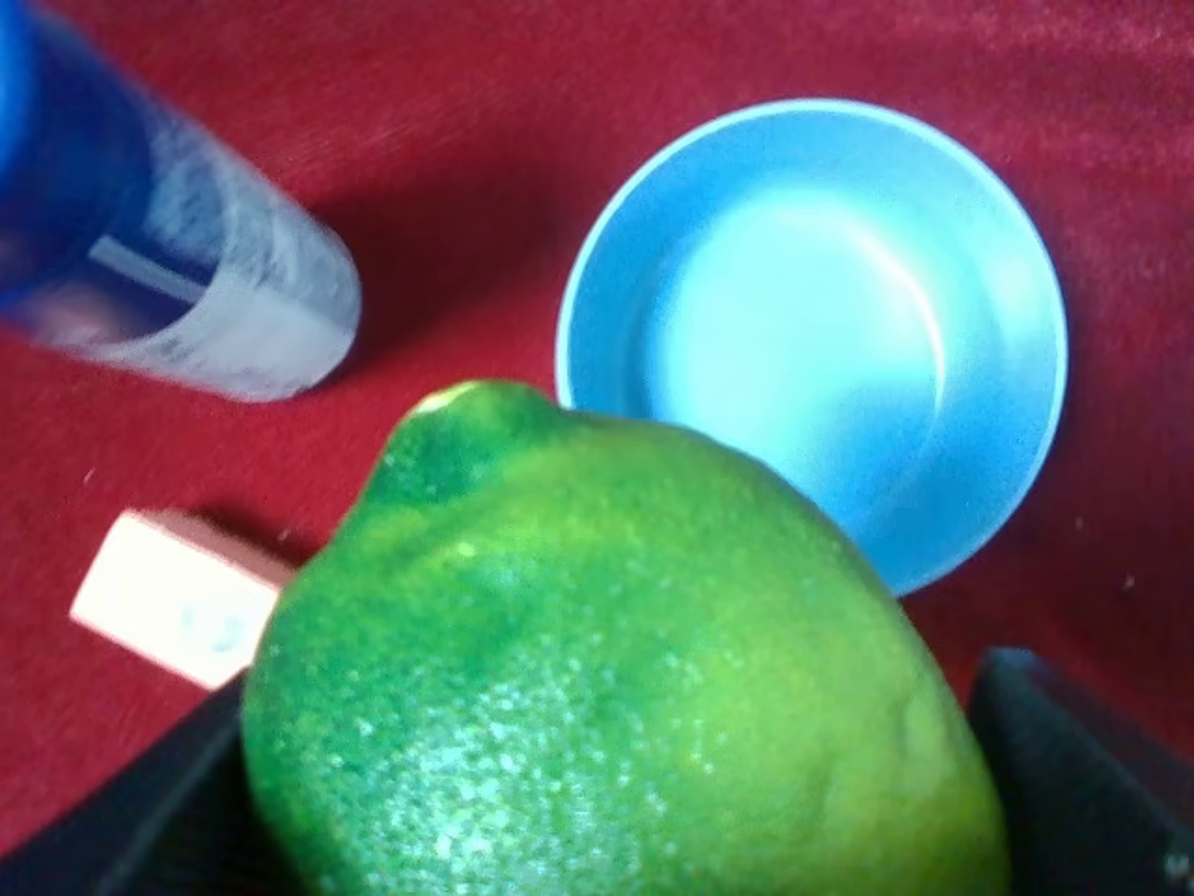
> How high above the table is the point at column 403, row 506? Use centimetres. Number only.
21.3
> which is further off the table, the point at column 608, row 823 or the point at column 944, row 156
point at column 608, row 823
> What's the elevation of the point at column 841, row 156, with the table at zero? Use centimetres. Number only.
3.3
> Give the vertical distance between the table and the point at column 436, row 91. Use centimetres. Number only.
0.0
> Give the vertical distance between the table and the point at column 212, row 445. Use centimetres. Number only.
0.0
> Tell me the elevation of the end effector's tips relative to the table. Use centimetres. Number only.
18.2
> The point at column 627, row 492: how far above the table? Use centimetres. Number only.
21.9
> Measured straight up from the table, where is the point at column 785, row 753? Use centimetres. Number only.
22.5
